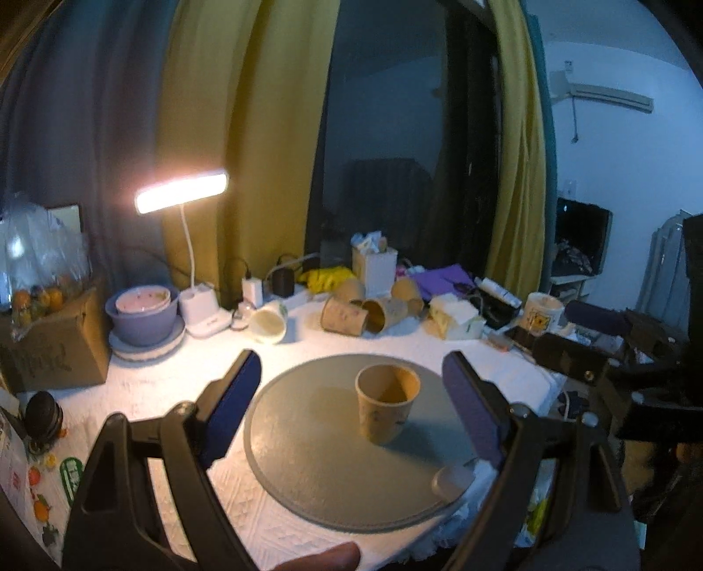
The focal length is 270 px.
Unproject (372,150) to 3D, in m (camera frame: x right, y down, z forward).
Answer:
(0.077, -0.440, 0.813)

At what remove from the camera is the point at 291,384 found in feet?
1.27

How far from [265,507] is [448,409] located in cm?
27.8

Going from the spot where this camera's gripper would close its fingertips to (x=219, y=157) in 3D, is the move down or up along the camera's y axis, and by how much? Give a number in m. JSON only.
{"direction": "up", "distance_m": 0.280}

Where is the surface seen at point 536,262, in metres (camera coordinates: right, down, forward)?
(0.877, -0.098, 1.038)

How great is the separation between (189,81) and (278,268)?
1.515 feet

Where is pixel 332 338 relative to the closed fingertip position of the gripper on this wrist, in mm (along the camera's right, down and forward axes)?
(-33, 75, 396)

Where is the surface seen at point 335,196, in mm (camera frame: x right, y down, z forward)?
(-39, -256, 762)

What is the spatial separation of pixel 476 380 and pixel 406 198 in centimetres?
103.0

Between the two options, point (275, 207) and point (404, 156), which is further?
point (404, 156)

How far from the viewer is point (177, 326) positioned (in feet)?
1.50

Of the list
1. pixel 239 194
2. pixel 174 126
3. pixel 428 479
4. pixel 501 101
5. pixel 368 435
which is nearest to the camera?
pixel 428 479

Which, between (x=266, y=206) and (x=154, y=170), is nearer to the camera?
(x=154, y=170)

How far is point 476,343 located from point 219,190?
566 mm

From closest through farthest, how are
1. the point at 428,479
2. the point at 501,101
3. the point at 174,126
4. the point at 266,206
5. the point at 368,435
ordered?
the point at 428,479
the point at 368,435
the point at 174,126
the point at 266,206
the point at 501,101

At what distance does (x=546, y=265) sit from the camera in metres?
1.01

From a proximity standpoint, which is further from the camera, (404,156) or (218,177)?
(404,156)

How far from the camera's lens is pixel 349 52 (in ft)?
1.98

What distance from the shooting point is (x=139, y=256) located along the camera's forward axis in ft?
1.42

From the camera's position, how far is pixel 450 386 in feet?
0.34

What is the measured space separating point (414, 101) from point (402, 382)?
3.502 ft

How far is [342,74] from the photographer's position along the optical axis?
2.021ft

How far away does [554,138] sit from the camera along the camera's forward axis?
86.6 centimetres

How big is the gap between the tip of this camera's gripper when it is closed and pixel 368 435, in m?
0.21

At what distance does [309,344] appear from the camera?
0.50 m

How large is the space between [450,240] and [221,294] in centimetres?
107.0

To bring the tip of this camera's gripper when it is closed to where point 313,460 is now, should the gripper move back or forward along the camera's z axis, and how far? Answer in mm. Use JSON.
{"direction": "forward", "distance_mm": 128}
